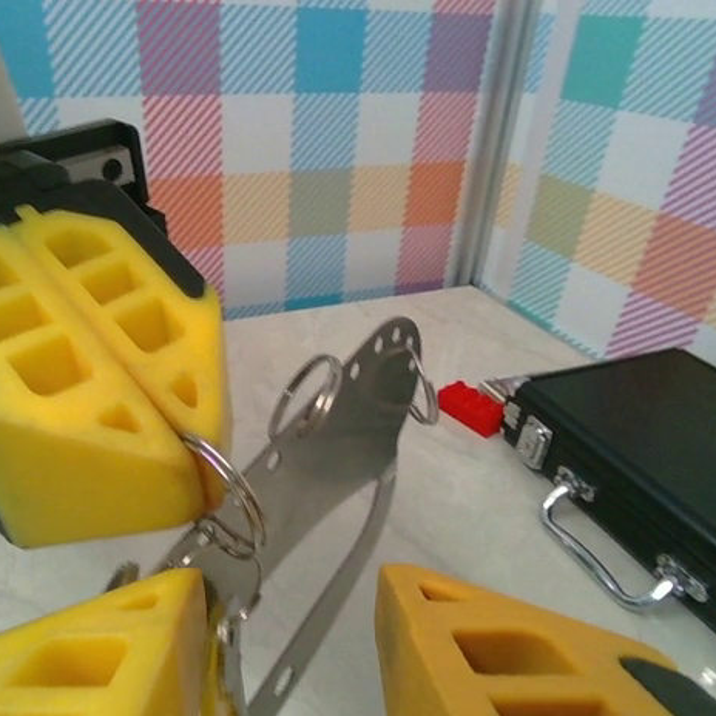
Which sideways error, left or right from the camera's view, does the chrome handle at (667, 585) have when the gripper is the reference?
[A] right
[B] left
A

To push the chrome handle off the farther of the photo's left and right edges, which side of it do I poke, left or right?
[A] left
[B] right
B

